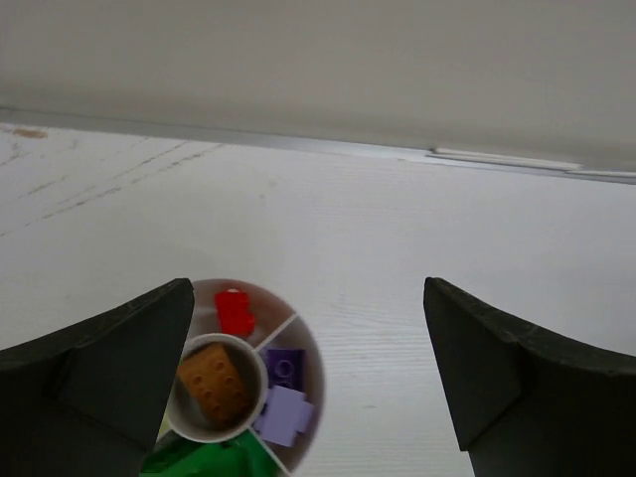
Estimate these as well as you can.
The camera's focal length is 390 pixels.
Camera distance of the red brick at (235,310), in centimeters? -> ~27.5 cm
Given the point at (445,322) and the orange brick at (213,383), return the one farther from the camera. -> the orange brick at (213,383)
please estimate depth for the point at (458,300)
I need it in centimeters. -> ~11.6 cm
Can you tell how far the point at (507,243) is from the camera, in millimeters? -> ~456 mm
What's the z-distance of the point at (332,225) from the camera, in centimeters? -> ~41.7 cm
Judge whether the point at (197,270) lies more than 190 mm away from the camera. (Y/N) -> Y
